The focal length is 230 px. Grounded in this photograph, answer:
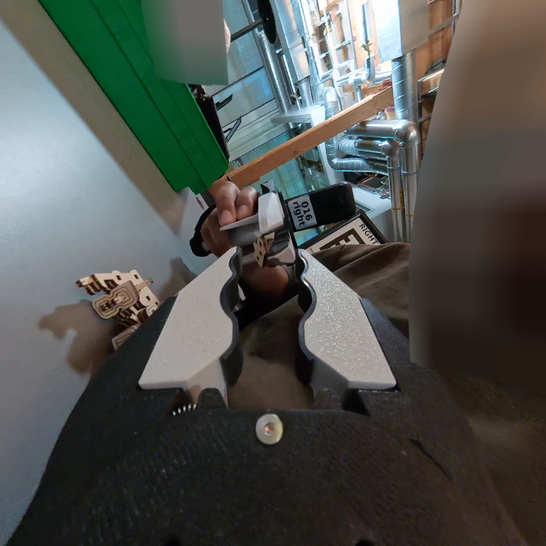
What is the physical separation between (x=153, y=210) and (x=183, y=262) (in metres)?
0.069

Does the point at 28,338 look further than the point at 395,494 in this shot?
Yes

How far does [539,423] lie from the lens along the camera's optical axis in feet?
0.540

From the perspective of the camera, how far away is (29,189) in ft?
0.406

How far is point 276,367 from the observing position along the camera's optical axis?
0.284 metres

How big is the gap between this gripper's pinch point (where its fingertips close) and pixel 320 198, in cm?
16.3

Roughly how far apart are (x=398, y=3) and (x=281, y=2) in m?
3.052

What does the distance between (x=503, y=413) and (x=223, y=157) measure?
434 millimetres

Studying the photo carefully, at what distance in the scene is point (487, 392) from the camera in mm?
189

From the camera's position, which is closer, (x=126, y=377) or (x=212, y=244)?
(x=126, y=377)

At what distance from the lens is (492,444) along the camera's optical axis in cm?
16.4

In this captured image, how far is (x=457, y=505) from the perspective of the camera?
0.040 meters

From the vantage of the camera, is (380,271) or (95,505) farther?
(380,271)

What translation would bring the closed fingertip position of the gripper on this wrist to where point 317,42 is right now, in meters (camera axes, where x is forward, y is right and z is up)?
(3.372, 0.685, 3.528)

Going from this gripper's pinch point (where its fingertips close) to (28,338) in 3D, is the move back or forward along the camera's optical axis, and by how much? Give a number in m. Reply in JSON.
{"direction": "back", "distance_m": 0.062}

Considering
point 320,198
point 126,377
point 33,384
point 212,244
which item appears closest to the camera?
point 126,377

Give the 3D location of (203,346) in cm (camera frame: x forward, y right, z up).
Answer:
(7.3, -2.2, -2.3)

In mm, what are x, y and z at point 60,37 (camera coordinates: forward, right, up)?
(259, -241, 266)

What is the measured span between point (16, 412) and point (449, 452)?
12.8cm

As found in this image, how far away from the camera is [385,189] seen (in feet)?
10.925

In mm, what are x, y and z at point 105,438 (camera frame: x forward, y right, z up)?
(52, -38, -37)

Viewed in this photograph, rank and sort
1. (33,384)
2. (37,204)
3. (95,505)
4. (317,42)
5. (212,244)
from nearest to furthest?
(95,505)
(33,384)
(37,204)
(212,244)
(317,42)

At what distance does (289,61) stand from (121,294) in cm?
561.7

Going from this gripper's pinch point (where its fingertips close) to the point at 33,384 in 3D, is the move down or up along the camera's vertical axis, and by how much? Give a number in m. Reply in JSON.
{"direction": "down", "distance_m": 0.056}

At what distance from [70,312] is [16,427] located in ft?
0.166

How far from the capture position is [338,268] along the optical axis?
0.421m

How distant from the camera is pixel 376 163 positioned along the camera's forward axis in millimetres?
3084
